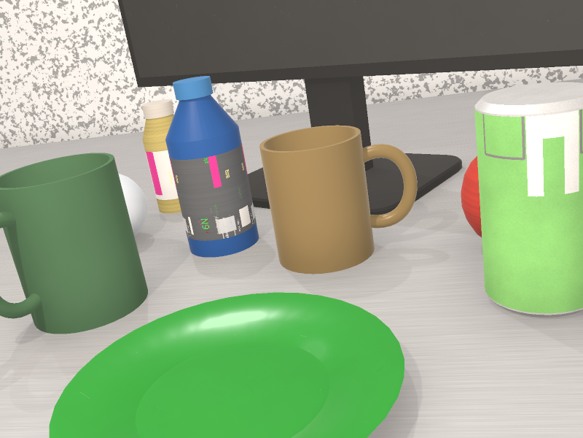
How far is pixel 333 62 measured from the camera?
1.988 ft

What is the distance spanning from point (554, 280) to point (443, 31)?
0.858 feet

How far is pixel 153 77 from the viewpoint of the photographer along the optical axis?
30.77 inches

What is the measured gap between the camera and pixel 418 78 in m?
1.022

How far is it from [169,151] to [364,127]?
0.729ft

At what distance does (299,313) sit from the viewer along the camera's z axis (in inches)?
15.09

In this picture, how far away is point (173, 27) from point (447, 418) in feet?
1.877

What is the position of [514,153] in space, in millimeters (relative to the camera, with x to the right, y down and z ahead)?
(116, -34, 330)

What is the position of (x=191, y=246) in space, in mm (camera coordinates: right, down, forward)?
(-84, 23, 534)

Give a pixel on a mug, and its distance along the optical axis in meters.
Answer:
(327, 196), 0.441 meters

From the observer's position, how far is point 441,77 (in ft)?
3.330

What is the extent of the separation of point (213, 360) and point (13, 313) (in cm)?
14.5

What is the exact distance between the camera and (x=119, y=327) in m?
0.430

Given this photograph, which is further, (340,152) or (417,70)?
(417,70)

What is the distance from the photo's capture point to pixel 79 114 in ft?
3.777

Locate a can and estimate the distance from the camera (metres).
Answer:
[532,197], 0.334 metres

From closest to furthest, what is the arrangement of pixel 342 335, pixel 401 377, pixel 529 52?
pixel 401 377, pixel 342 335, pixel 529 52

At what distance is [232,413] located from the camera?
0.314 m

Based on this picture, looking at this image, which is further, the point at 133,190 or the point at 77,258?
the point at 133,190
